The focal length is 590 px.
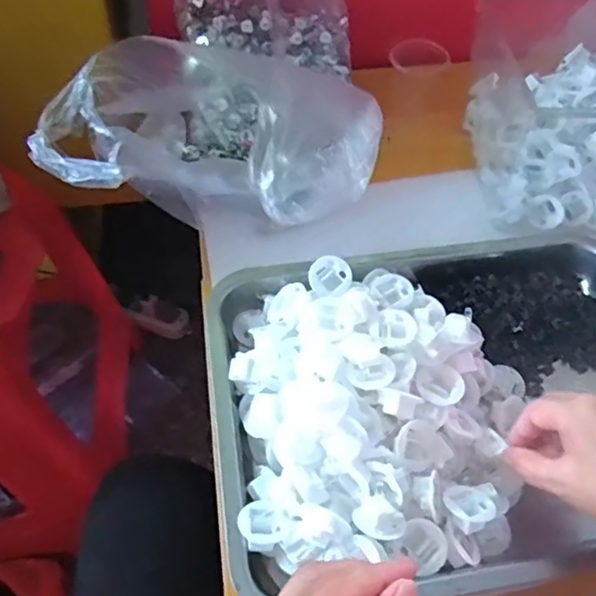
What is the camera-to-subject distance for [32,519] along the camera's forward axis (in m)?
0.771

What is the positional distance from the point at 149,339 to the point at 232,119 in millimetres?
625

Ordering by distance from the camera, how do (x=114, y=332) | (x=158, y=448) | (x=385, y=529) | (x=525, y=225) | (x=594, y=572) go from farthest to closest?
1. (x=158, y=448)
2. (x=114, y=332)
3. (x=525, y=225)
4. (x=594, y=572)
5. (x=385, y=529)

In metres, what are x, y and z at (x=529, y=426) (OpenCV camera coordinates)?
(0.160, 0.089, 0.407)

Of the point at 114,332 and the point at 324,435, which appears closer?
the point at 324,435

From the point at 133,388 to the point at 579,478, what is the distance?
903 millimetres

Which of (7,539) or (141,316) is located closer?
(7,539)

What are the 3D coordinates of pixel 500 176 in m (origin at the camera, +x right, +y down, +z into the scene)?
(0.213, -0.128, 0.618)

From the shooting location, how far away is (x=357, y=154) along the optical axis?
0.534 meters

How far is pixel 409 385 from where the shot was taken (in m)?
0.429

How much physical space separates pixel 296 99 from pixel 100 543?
16.45 inches

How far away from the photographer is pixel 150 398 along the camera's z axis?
111.9 cm

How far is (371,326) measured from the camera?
450mm

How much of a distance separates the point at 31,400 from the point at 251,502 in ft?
1.162

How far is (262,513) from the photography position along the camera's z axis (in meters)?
0.394

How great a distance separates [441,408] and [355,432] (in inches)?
2.98

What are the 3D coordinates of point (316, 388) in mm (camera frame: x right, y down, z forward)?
(13, 64, 413)

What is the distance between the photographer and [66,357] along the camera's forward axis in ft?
3.541

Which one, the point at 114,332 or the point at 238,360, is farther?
the point at 114,332

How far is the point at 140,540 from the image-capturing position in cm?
45.8

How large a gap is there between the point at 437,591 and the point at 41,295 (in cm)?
82.5

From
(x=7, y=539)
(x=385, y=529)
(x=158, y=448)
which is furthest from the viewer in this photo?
(x=158, y=448)

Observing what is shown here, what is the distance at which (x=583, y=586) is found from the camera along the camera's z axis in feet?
1.367
